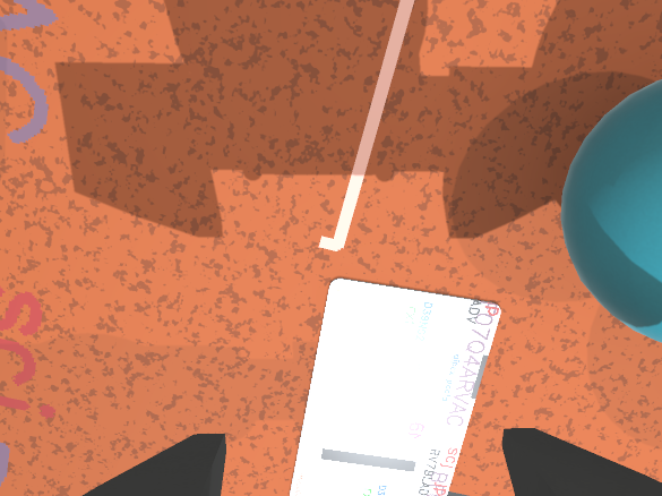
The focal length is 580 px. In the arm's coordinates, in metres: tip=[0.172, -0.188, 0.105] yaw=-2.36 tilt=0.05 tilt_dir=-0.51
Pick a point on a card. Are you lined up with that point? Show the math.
Card: pixel (390, 391)
Where the gripper would land: (355, 331)
Error right in the image ≈ 0.012 m
Error up in the image ≈ -0.022 m
Image right, in the arm's axes = (cos(yaw), sin(yaw)) = (cos(-2.36), sin(-2.36)) = (-0.710, -0.704)
Image up, in the arm's axes = (-sin(yaw), cos(yaw)) = (0.704, -0.710)
Move = error right · image right + error up · image up = 0.012 · (-0.710, -0.704) + (-0.022) · (0.704, -0.710) = (-0.024, 0.007) m
Goal = tip + move = (0.172, -0.188) + (-0.024, 0.007) = (0.148, -0.181) m
Distance to move = √((-0.024)² + 0.007²) = 0.025 m
Lined up (within 0.02 m)? 0.025 ≥ 0.02, so no
